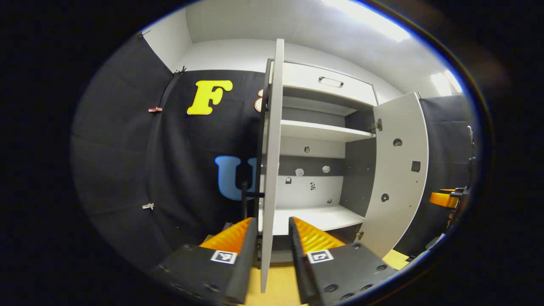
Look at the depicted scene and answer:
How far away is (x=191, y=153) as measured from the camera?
706mm

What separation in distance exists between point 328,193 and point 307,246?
2.454 ft

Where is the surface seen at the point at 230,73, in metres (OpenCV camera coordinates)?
(-0.303, -0.683, 0.796)

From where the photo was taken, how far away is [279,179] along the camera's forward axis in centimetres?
70.3

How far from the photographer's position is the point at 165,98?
2.165 feet

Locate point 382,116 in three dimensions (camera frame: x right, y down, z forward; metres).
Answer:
(0.447, -0.178, 0.391)

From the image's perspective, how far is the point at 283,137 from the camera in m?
0.71

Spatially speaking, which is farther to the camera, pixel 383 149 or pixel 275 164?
pixel 383 149

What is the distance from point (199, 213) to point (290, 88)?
0.89 meters

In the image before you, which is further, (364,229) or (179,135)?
(179,135)

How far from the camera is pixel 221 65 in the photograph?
0.83 meters

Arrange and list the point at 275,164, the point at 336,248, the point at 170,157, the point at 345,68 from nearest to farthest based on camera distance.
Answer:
1. the point at 336,248
2. the point at 275,164
3. the point at 170,157
4. the point at 345,68

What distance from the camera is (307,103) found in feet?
1.93

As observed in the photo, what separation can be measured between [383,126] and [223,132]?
2.658 feet

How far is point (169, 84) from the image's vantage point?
668 millimetres

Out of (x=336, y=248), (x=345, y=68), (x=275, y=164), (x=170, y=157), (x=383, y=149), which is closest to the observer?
(x=336, y=248)

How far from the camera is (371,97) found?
0.44 metres

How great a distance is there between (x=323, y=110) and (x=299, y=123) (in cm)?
31.0

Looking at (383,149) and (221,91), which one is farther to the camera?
(221,91)

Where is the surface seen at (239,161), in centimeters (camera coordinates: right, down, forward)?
(-18.6, 4.0, 76.5)

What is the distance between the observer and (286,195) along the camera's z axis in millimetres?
706

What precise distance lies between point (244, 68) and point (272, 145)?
1.05 metres

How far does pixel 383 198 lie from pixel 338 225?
227 millimetres
